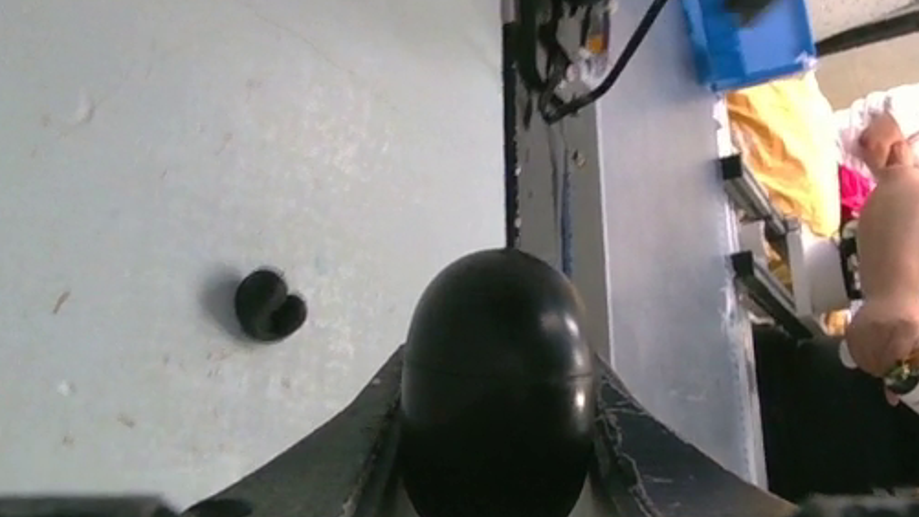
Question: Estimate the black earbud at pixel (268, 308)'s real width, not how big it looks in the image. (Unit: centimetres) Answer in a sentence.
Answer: To fit around the black earbud at pixel (268, 308), the fingers should spread 2.4 cm.

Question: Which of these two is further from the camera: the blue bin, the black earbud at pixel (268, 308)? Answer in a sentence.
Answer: When the blue bin and the black earbud at pixel (268, 308) are compared by camera distance, the farther is the blue bin.

